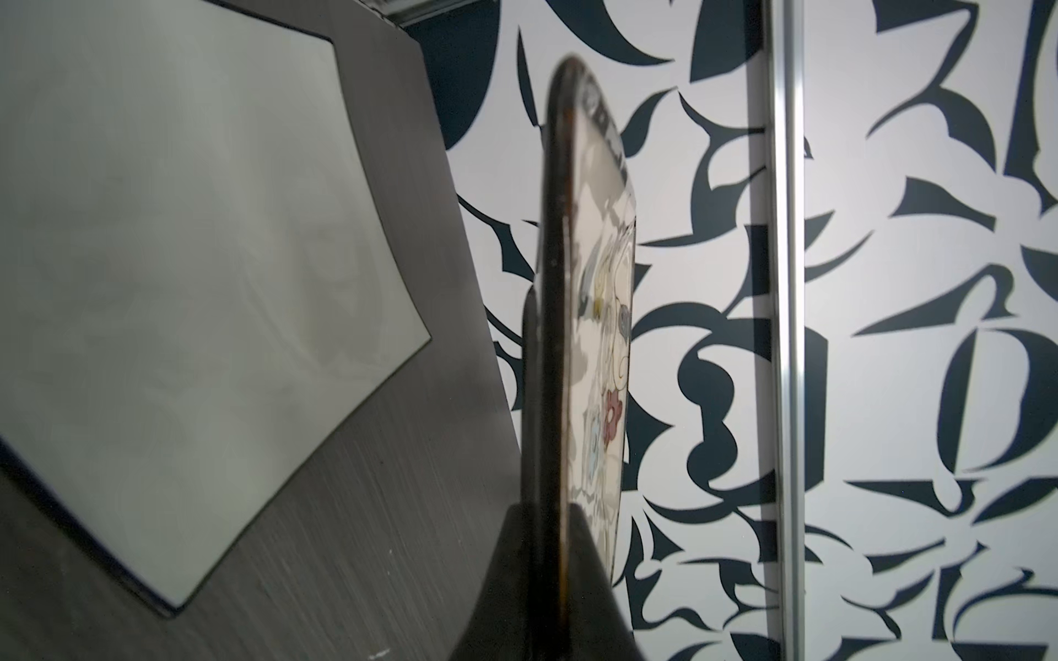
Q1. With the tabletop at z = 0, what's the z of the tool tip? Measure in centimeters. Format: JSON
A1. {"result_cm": 16.4}

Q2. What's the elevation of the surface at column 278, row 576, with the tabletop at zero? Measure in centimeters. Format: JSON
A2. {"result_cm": 0.0}

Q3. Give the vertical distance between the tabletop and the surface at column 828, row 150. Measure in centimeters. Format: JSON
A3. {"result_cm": 44.6}

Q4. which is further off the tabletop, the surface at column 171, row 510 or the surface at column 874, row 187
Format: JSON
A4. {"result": "surface at column 874, row 187"}

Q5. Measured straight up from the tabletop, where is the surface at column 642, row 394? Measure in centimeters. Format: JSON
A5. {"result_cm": 20.1}

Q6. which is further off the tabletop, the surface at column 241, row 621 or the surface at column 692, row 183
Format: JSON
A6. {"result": "surface at column 692, row 183"}

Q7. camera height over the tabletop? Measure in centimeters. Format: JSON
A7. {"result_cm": 19.2}

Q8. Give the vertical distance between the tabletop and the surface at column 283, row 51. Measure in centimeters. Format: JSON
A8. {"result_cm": 2.0}

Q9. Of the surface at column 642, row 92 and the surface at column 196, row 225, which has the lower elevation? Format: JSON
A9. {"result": "surface at column 196, row 225"}

